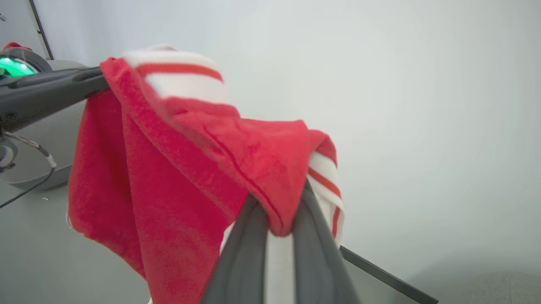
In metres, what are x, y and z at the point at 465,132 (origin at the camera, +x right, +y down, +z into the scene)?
(0.338, -0.033, 0.351)

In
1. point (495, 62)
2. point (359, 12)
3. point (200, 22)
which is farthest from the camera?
point (200, 22)

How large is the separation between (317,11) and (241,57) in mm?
292

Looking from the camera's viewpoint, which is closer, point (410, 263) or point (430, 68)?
point (430, 68)

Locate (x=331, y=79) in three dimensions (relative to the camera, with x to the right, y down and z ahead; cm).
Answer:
(14.3, -17.0, 48.7)

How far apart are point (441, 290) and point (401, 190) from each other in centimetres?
26.8

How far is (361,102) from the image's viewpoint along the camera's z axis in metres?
0.46

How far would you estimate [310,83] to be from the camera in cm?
53.0

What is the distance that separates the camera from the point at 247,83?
2.257 ft

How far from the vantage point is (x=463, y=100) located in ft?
1.11

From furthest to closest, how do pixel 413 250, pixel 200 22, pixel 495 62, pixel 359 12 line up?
pixel 200 22 → pixel 413 250 → pixel 359 12 → pixel 495 62

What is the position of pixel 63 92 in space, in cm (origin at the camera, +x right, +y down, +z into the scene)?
(-12.8, -3.7, 12.2)

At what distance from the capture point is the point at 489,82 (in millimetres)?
308

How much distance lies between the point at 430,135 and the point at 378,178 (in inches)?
5.86

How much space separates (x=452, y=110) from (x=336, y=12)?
0.961 ft

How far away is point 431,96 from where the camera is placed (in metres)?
0.37

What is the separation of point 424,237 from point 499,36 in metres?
0.41

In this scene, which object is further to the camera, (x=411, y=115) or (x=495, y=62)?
(x=411, y=115)

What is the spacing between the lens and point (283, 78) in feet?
1.91

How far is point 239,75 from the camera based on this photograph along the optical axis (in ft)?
2.30

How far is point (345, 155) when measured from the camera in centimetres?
53.3

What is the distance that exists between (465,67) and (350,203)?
1.273 ft

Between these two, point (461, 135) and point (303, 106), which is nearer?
point (461, 135)
